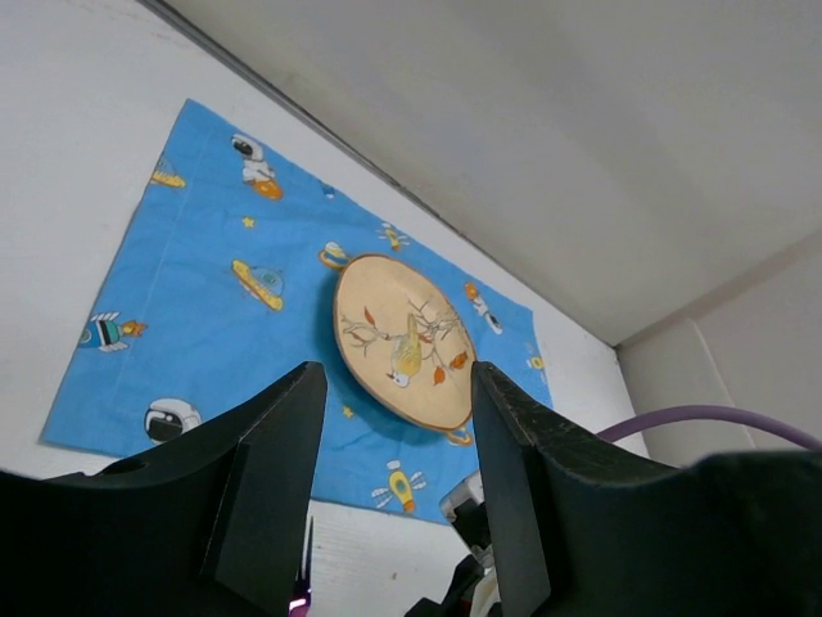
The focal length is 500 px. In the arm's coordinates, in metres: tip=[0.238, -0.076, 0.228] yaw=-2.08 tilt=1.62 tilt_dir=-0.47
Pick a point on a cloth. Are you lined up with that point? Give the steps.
Cloth: at (215, 301)
Spot straight below the gripper: (135, 552)
Gap right in the picture: about -0.006 m, after correcting for the viewing angle (in raw pixels, the point is right of the landing spot)
Gap up in the picture: about 0.186 m
Picture right, in the arm's axes = (cos(yaw), sin(yaw)) = (cos(-2.08), sin(-2.08)) = (-0.487, -0.873)
Picture up, in the arm's axes = (-sin(yaw), cos(yaw)) = (0.873, -0.487)
Move = gap right * picture right + gap up * picture up = -0.006 * (-0.487, -0.873) + 0.186 * (0.873, -0.487) = (0.165, -0.085) m
Target = tip + move = (0.238, -0.076) + (0.165, -0.085) = (0.403, -0.161) m
Distance to move = sqrt(0.165^2 + (-0.085)^2) = 0.186 m
Lined up (within 0.02 m)? 0.186 >= 0.02, so no
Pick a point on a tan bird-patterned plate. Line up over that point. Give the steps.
Tan bird-patterned plate: at (403, 341)
Spot straight below the gripper: (135, 552)
Gap right in the picture: about 0.184 m
Gap up in the picture: about 0.246 m
Picture right, in the arm's axes = (cos(yaw), sin(yaw)) = (cos(-2.08), sin(-2.08)) = (-0.487, -0.873)
Picture up, in the arm's axes = (-sin(yaw), cos(yaw)) = (0.873, -0.487)
Move = gap right * picture right + gap up * picture up = 0.184 * (-0.487, -0.873) + 0.246 * (0.873, -0.487) = (0.125, -0.280) m
Target = tip + move = (0.238, -0.076) + (0.125, -0.280) = (0.363, -0.356) m
Distance to move = sqrt(0.125^2 + (-0.280)^2) = 0.307 m
Lined up to begin with (within 0.02 m)? 0.307 >= 0.02, so no
